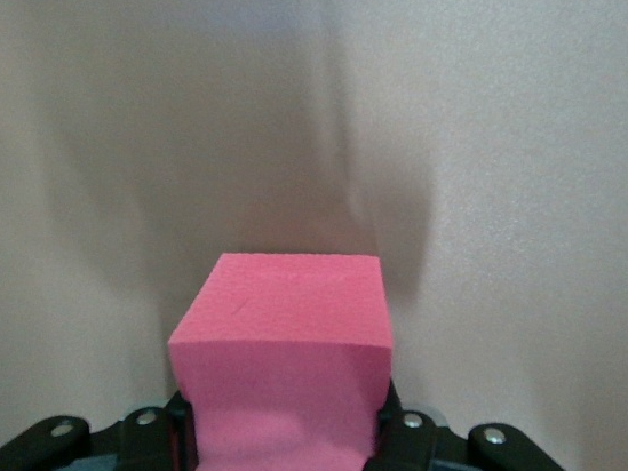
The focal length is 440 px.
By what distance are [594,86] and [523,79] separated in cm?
2.3

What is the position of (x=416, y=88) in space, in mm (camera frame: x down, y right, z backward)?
(-50, 35, -148)

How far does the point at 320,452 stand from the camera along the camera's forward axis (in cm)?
13.0

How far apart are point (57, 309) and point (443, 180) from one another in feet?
0.556

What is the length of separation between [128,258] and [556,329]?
16.9 cm

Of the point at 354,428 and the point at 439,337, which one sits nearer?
the point at 354,428

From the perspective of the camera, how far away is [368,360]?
0.119 metres

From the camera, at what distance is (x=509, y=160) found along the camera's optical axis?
0.493 ft

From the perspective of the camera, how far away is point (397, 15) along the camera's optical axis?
142 mm

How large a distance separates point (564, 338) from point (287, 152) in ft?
0.410

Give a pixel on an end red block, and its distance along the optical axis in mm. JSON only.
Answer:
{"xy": [281, 372], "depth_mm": 121}

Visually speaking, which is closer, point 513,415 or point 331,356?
point 331,356

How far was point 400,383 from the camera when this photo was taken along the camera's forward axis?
181 mm

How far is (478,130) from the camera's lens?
149mm

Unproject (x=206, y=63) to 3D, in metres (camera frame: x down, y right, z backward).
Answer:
(-0.060, -0.038, -0.154)

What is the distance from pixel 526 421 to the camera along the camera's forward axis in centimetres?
17.7

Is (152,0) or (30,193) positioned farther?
(30,193)

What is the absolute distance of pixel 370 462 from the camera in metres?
0.093
